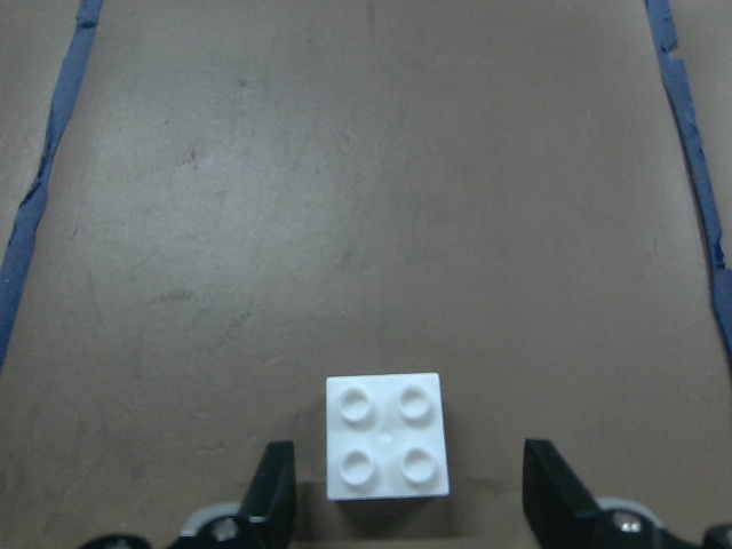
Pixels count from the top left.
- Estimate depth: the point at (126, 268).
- 0.182 m from the camera.
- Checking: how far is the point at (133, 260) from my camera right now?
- Around 0.183 m.
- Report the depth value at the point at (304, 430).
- Depth: 0.161 m.
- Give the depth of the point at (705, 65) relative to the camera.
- I'd say 0.210 m.
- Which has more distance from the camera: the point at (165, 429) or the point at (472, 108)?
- That's the point at (472, 108).
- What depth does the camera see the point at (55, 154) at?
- It's roughly 0.200 m from the lens.
